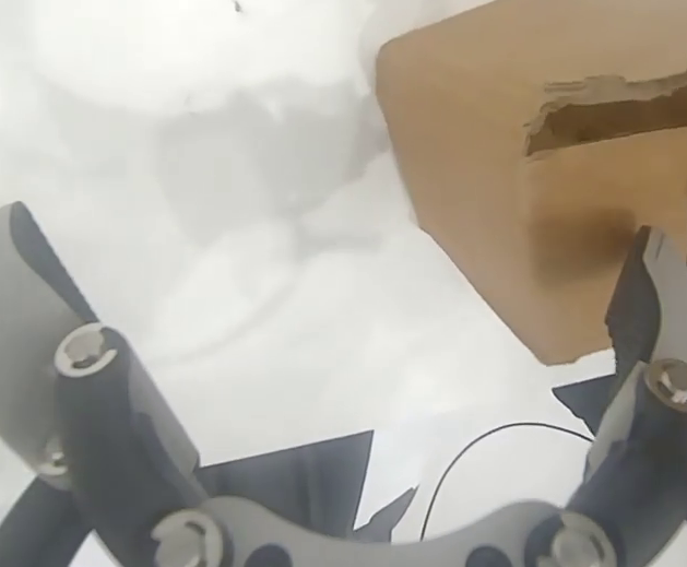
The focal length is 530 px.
- does the carton at x=582, y=156 exceed 6 centimeters in distance from the camera
Options: No | Yes
- Yes
- Give me the depth of pixel x=636, y=420.
Options: 2 centimeters | 8 centimeters | 3 centimeters | 5 centimeters
- 8 centimeters
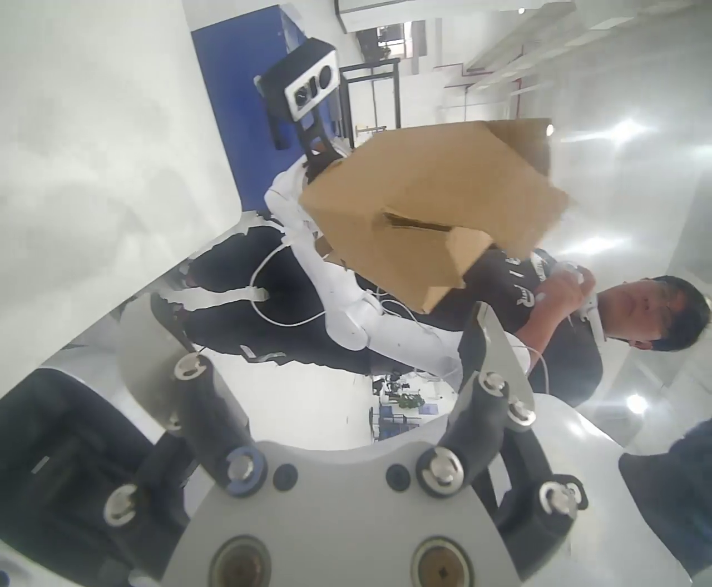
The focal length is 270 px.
- does the carton at x=434, y=205 exceed 5.5 centimeters in distance from the camera
Options: Yes | No
- Yes
- Give me the depth of pixel x=135, y=456.
Options: 24 centimeters | 40 centimeters | 66 centimeters
- 66 centimeters
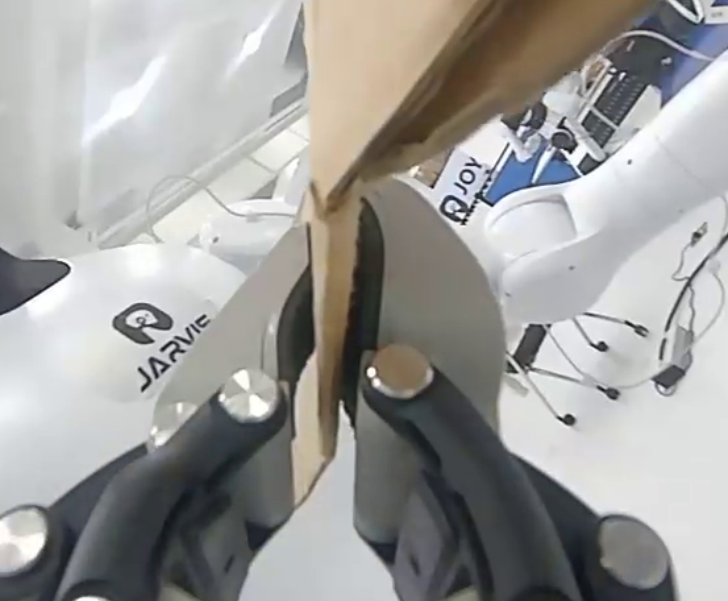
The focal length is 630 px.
- does pixel x=21, y=48 exceed 290 centimeters in distance from the camera
Options: Yes | No
- Yes
- Give me the depth of pixel x=7, y=310.
Options: 24 centimeters | 39 centimeters
- 39 centimeters
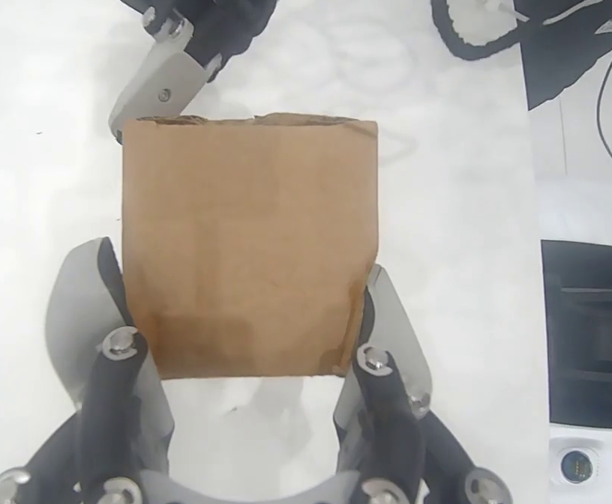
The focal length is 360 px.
- does pixel x=388, y=46 exceed 40 centimeters in distance from the camera
Options: No | Yes
- No
- Give me the depth of the carton at x=249, y=236.
Options: 18 centimeters | 27 centimeters | 12 centimeters
- 12 centimeters
